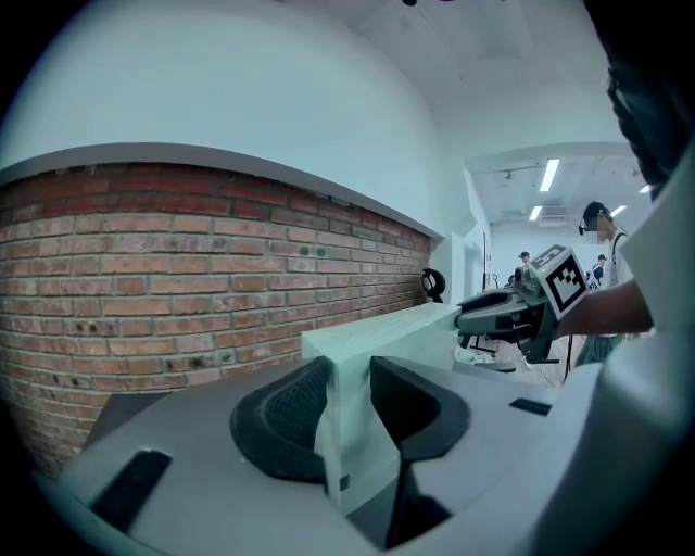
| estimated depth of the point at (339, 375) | 94 mm |
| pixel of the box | (391, 331) |
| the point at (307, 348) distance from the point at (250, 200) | 543 mm |
